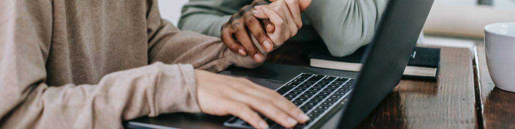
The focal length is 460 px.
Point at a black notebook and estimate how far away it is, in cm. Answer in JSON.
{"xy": [352, 62], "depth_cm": 67.5}
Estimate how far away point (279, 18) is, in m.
0.61
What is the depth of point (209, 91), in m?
0.46
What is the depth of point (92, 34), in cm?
62.4
